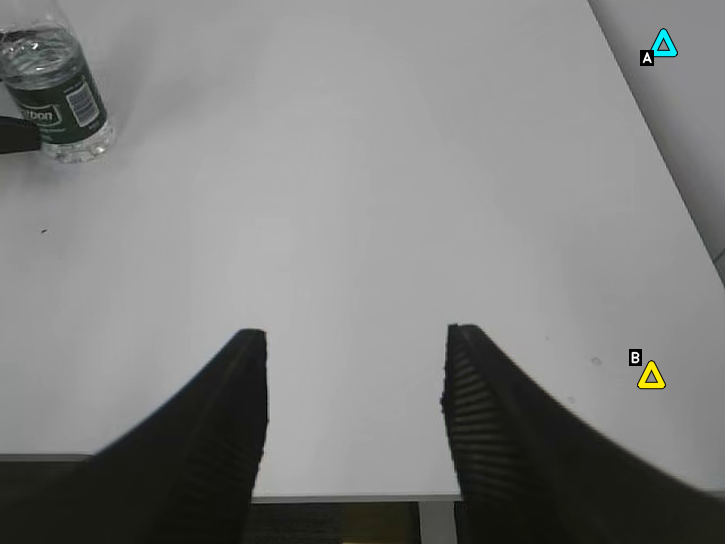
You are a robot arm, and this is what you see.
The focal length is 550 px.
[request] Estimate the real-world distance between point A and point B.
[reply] 37.6 centimetres
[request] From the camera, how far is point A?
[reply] 58.9 centimetres
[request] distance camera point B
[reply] 40.2 centimetres
